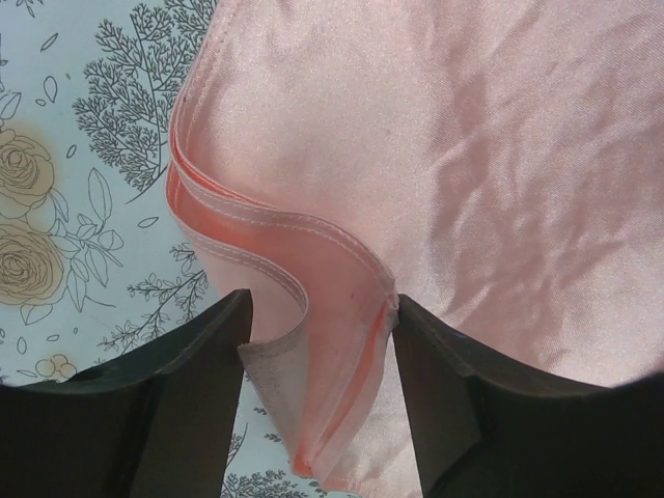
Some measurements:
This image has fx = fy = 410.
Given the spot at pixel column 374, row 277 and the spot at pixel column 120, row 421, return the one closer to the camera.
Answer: spot at pixel column 120, row 421
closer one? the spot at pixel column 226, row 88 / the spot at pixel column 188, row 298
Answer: spot at pixel column 226, row 88
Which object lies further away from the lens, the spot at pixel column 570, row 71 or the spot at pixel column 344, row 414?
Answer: spot at pixel column 344, row 414
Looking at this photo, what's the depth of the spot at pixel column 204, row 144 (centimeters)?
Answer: 15.3
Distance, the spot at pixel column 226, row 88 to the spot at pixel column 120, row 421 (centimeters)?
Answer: 12.3
